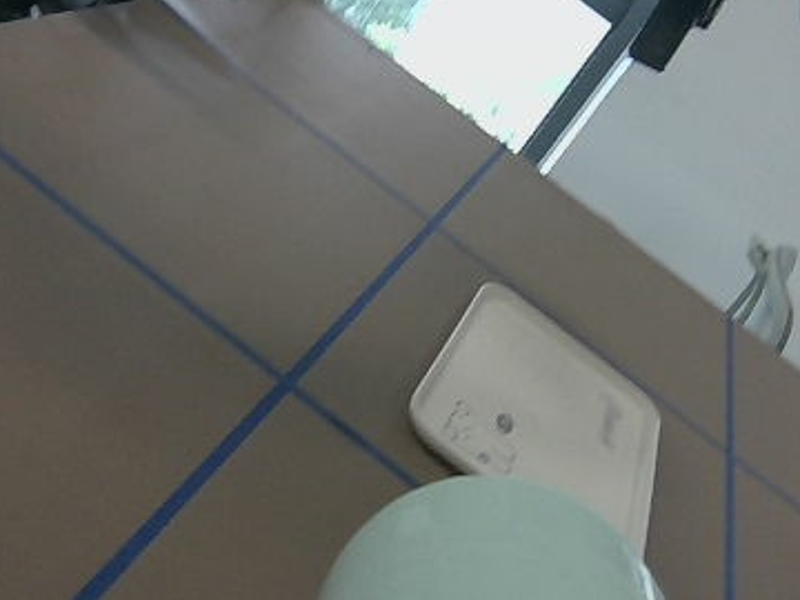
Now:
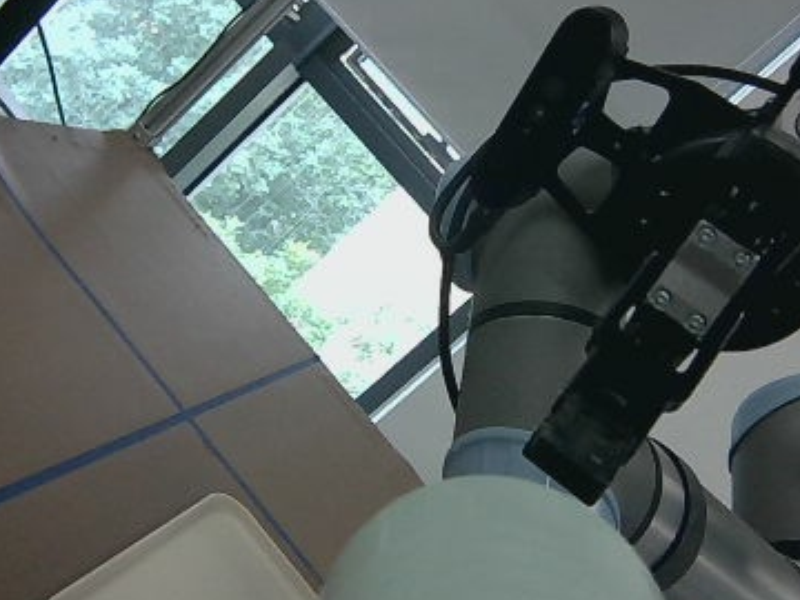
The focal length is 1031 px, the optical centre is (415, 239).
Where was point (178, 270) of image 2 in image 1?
[375, 94]
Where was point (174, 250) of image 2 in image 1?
[364, 76]
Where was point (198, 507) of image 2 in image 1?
[478, 299]
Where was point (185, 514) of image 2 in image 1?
[471, 307]
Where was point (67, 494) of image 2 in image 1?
[384, 311]
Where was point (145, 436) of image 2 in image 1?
[414, 250]
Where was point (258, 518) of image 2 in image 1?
[519, 298]
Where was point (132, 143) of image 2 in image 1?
out of view
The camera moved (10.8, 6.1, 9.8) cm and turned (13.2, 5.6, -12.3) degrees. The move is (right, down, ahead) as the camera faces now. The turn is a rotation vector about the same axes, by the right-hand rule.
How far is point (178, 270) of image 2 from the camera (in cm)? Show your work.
Same point in image 1: (375, 94)
Lens distortion: small
Corrected for the turn = (375, 94) rotated by (-13.2, -5.6, 12.3) degrees = (281, 315)
Shift in x = 281 − 178 = 103 px
Pixels from centre = 281 − 415 = -134 px
Depth = (focal length × move right − pixels from centre × move ahead) ÷ shift = (1031 × 10.8 − (-134) × 9.8) ÷ 103 = (11134.8 − (-1313.2)) ÷ 103 = 12448 ÷ 103 = 120.9 cm
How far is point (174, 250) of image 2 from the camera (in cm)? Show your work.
Same point in image 1: (364, 76)
Lens distortion: small
Corrected for the turn = (364, 76) rotated by (-13.2, -5.6, 12.3) degrees = (274, 295)
Shift in x = 274 − 174 = 100 px
Pixels from centre = 274 − 415 = -141 px
Depth = (focal length × move right − pixels from centre × move ahead) ÷ shift = (1031 × 10.8 − (-141) × 9.8) ÷ 100 = (11134.8 − (-1381.8)) ÷ 100 = 12516.6 ÷ 100 = 125.2 cm
